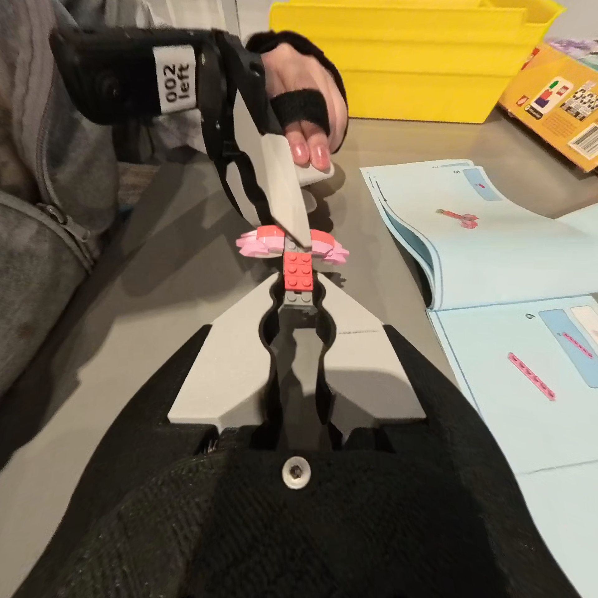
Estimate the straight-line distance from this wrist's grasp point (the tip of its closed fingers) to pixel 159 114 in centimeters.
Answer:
16.5

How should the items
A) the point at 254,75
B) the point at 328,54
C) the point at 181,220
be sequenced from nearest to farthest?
the point at 254,75
the point at 181,220
the point at 328,54

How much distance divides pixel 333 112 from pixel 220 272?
14.9 cm

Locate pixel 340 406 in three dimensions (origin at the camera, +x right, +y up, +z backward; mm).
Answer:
(11, -29, -68)

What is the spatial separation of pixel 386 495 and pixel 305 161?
0.548ft

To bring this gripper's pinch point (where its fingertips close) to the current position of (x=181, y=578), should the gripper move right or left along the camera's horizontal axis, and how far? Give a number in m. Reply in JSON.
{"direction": "left", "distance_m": 0.018}

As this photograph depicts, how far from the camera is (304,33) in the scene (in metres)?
0.268

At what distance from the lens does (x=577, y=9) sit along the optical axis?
186.6 centimetres

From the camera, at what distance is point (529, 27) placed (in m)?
0.246

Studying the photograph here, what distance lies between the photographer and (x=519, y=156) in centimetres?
29.0

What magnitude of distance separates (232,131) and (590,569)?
0.312 m

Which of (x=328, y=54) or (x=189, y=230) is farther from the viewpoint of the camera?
(x=328, y=54)

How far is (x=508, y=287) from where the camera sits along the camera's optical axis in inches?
6.89

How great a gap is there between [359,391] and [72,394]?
180mm

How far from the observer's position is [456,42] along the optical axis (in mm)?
263

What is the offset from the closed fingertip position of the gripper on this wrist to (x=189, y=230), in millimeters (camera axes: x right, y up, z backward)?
(-99, 49, -75)

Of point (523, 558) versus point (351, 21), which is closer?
point (523, 558)

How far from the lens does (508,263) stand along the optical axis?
17.4cm

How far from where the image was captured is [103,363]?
0.165 metres

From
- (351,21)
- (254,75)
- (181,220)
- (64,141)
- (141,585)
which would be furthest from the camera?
(351,21)

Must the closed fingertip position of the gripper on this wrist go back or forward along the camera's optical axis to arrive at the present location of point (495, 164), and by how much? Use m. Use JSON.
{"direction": "forward", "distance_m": 0.129}

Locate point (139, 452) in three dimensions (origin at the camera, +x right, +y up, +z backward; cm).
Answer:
(-3.7, -3.5, -5.7)

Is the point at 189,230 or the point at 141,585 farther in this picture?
the point at 189,230

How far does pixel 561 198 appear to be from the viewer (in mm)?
251

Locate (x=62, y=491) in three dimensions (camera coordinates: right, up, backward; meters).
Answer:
(-0.122, -0.100, -0.130)

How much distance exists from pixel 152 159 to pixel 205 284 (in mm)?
233

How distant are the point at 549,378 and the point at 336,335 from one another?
165 millimetres
